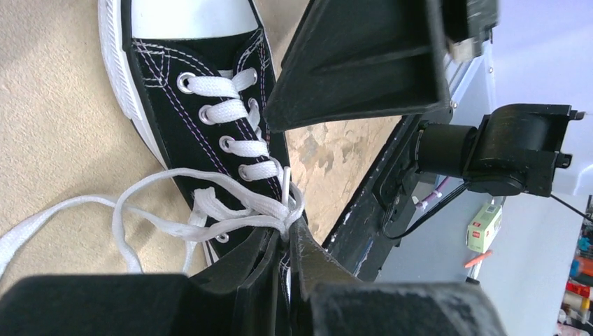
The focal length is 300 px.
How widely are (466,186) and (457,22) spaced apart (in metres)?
0.252

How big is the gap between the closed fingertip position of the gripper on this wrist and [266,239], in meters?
0.043

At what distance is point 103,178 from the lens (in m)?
0.154

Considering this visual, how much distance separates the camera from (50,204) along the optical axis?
0.463ft

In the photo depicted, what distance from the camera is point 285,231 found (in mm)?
122

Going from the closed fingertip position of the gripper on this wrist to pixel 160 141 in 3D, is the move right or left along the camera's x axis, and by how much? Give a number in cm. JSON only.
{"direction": "left", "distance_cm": 6.1}

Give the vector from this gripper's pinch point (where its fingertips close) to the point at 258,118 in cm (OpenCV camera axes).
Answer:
(-1.6, -5.4, 2.0)

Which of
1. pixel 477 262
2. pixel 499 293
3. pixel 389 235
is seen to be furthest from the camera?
pixel 499 293

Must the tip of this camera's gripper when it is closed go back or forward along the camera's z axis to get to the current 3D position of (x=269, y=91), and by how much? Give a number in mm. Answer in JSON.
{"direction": "forward", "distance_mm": 31}

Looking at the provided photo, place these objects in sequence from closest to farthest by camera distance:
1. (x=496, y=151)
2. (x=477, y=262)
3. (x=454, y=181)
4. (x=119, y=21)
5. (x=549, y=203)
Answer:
(x=119, y=21), (x=496, y=151), (x=454, y=181), (x=477, y=262), (x=549, y=203)

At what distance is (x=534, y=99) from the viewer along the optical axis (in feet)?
1.800

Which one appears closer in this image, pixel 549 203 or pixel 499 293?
pixel 499 293

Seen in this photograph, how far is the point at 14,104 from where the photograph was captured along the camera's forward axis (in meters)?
0.126

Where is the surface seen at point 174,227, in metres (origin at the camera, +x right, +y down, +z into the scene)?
(-0.065, 0.029, 0.154)

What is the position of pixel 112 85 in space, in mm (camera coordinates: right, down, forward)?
(-91, -41, 144)

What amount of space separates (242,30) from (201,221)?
10.0 centimetres

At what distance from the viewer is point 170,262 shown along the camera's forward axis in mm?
188

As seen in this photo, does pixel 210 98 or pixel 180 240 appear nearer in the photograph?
pixel 210 98

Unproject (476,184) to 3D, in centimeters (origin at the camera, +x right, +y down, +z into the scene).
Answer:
(18.4, 1.4, 31.2)

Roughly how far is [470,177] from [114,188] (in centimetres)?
31.9

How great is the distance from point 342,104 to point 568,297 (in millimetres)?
2773

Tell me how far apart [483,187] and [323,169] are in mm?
174

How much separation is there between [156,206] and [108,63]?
0.264ft

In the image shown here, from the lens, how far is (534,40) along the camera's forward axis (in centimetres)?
48.0

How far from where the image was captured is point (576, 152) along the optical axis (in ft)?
0.896

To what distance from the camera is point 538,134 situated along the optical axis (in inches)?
10.92

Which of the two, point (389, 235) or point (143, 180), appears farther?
point (389, 235)
